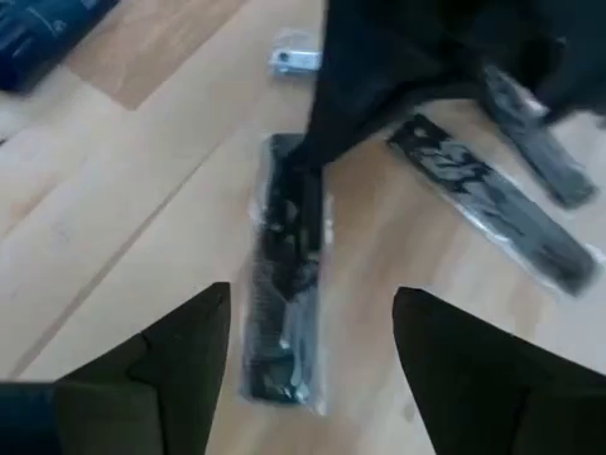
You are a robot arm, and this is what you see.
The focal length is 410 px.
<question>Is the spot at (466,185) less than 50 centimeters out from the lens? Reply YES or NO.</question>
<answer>YES</answer>
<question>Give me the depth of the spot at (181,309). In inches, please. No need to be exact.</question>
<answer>3 inches</answer>
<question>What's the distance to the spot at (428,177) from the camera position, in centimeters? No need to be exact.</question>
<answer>22 centimeters</answer>
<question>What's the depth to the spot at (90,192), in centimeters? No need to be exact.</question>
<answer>18 centimeters</answer>
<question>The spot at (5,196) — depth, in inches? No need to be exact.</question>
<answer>7 inches</answer>
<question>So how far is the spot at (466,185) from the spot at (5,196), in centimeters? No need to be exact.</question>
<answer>22 centimeters</answer>
